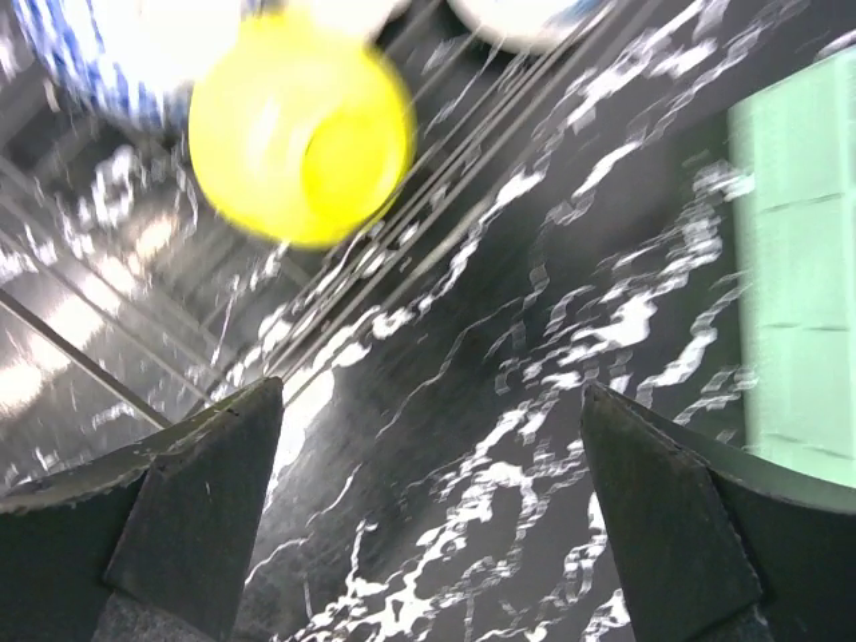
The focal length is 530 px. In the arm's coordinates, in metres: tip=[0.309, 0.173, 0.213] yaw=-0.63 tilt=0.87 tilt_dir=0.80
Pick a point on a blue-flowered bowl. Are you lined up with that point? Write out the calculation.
Blue-flowered bowl: pixel (67, 40)
Going straight down, the gripper lands at: (381, 352)
Gap right in the image ≈ -0.141 m
Gap up in the image ≈ 0.144 m
Image right, in the arm's axes = (cos(yaw), sin(yaw)) = (cos(-0.63), sin(-0.63)) = (0.808, -0.589)
Image up, in the arm's axes = (-sin(yaw), cos(yaw)) = (0.589, 0.808)
Move = gap right × image right + gap up × image up = -0.141 × (0.808, -0.589) + 0.144 × (0.589, 0.808) = (-0.029, 0.199) m
Target = tip + move = (0.309, 0.173) + (-0.029, 0.199) = (0.280, 0.372) m
Length of the move = √((-0.029)² + 0.199²) = 0.201 m
Lined up (within 0.02 m)? 0.201 ≥ 0.02, so no
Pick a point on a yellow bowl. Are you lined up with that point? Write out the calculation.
Yellow bowl: pixel (301, 127)
Going straight down, the gripper lands at: (381, 352)
Gap right in the image ≈ -0.041 m
Gap up in the image ≈ 0.105 m
Image right, in the arm's axes = (cos(yaw), sin(yaw)) = (cos(-0.63), sin(-0.63)) = (0.808, -0.589)
Image up, in the arm's axes = (-sin(yaw), cos(yaw)) = (0.589, 0.808)
Move = gap right × image right + gap up × image up = -0.041 × (0.808, -0.589) + 0.105 × (0.589, 0.808) = (0.029, 0.109) m
Target = tip + move = (0.309, 0.173) + (0.029, 0.109) = (0.338, 0.282) m
Length of the move = √(0.029² + 0.109²) = 0.113 m
Lined up (within 0.02 m)? 0.113 ≥ 0.02, so no
